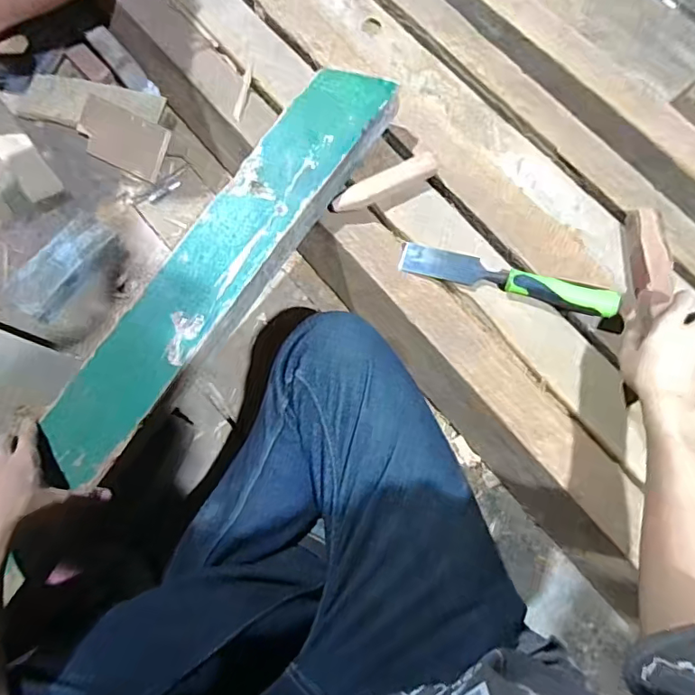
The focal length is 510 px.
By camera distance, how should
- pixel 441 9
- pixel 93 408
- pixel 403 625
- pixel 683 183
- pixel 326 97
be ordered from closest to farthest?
pixel 403 625
pixel 93 408
pixel 326 97
pixel 683 183
pixel 441 9

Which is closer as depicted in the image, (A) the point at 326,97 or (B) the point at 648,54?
(A) the point at 326,97

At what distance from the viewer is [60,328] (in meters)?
0.753

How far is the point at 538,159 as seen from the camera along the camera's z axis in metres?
0.708

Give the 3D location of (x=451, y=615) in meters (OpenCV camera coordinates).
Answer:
(0.100, 0.256, 0.491)

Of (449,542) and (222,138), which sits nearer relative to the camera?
(449,542)

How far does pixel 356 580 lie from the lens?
1.627ft

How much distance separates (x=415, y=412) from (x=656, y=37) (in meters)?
0.808

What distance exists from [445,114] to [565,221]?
230 millimetres

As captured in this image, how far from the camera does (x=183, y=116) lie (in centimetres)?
83.9

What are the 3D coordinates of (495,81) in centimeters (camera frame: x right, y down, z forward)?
(22.0, -39.3, 75.9)

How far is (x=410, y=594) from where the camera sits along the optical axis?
49.0cm

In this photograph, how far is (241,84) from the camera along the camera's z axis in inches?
29.16

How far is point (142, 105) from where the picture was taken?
0.851 m

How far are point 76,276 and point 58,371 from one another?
0.150 meters

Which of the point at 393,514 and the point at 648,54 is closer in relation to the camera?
the point at 393,514

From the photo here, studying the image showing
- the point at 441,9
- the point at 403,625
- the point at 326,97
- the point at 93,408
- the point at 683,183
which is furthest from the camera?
the point at 441,9

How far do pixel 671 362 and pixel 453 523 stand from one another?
10.58 inches

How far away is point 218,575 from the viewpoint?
1.831 ft

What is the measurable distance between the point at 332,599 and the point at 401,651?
78mm

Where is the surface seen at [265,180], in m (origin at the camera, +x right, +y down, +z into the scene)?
(-0.098, -0.199, 0.617)

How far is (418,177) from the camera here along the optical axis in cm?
67.5

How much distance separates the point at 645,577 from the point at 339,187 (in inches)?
20.63
